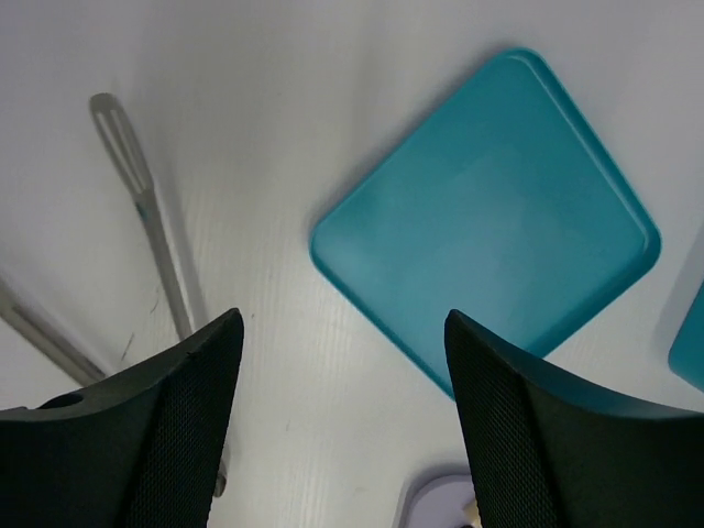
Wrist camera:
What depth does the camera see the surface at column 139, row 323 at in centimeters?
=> 28.4 centimeters.
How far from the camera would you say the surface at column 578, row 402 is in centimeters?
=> 7.4 centimeters.
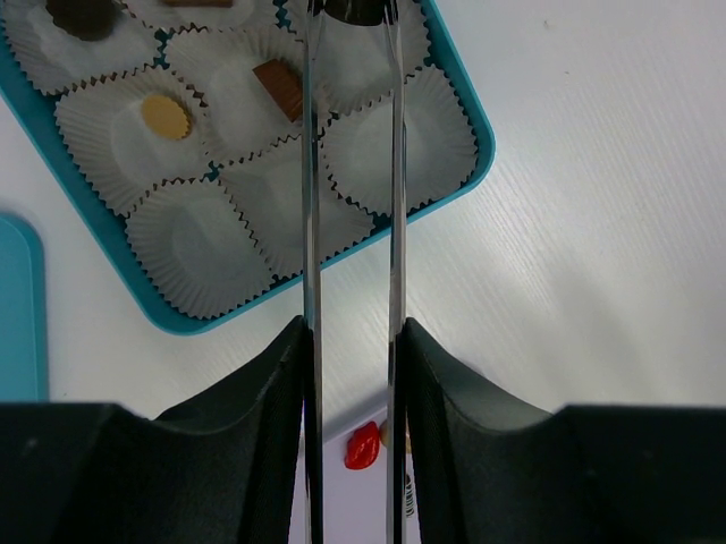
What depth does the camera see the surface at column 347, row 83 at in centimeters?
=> 23.2 centimeters.
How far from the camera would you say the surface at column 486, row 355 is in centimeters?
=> 27.9 centimeters.
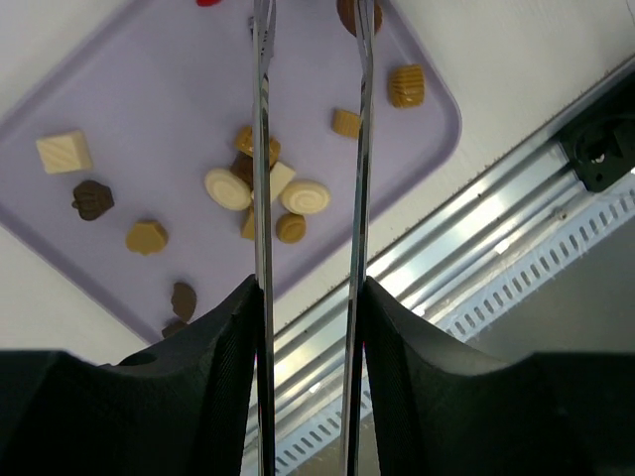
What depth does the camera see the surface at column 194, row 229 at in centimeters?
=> 30.1 centimeters.
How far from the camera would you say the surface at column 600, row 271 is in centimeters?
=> 37.5 centimeters.
